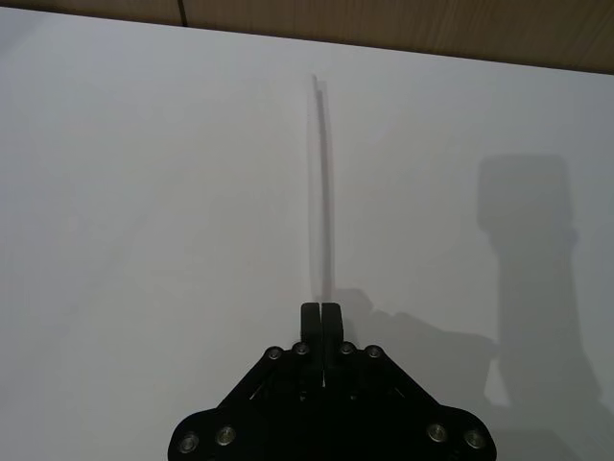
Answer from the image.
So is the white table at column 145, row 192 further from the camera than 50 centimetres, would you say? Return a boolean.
False

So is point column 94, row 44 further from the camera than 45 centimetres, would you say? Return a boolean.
False

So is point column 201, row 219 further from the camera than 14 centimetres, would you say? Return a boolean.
True

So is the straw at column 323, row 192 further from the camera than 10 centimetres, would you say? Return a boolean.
True

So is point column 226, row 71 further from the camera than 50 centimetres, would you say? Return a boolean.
False

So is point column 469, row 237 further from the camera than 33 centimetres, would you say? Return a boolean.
False

